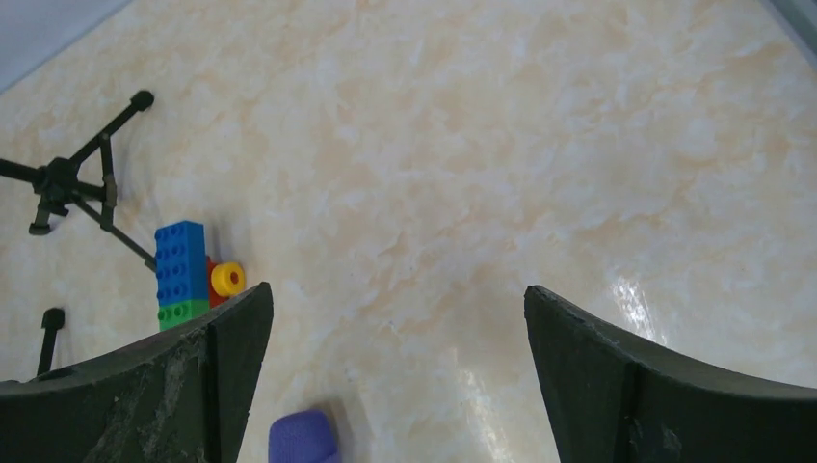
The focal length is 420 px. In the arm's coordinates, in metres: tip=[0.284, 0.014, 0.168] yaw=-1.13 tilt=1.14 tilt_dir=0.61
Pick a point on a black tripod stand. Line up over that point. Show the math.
Black tripod stand: at (61, 190)
Spot straight below the gripper: (477, 313)
Gap right in the picture ≈ -0.346 m
Gap up in the picture ≈ 0.107 m
Picture right, in the arm's axes = (cos(yaw), sin(yaw)) = (cos(-1.13), sin(-1.13)) = (0.427, -0.904)
Picture up, in the arm's axes = (-sin(yaw), cos(yaw)) = (0.904, 0.427)
Move = gap right · picture right + gap up · picture up = -0.346 · (0.427, -0.904) + 0.107 · (0.904, 0.427) = (-0.051, 0.358) m
Target = tip + move = (0.284, 0.014) + (-0.051, 0.358) = (0.233, 0.372) m
Length of the move = √((-0.051)² + 0.358²) = 0.362 m
Lined up already (within 0.02 m)? 0.362 ≥ 0.02, so no
